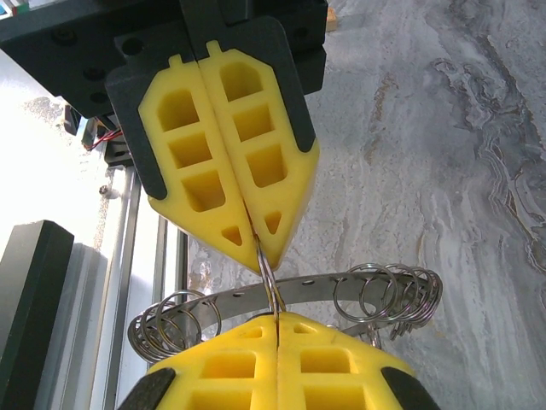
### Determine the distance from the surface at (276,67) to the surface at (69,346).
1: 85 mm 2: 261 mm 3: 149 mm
2

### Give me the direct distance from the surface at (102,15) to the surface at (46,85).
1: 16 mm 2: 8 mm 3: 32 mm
3

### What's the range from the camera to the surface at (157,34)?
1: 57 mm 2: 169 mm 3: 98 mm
3

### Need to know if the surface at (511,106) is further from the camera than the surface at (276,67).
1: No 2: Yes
2

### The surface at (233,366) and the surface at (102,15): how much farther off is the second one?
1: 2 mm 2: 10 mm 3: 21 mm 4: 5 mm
3

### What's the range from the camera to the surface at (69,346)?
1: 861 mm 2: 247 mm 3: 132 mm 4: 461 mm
2

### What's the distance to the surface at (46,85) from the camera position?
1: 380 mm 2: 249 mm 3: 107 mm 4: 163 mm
3

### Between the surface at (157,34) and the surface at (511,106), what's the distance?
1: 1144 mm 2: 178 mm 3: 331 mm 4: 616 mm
3

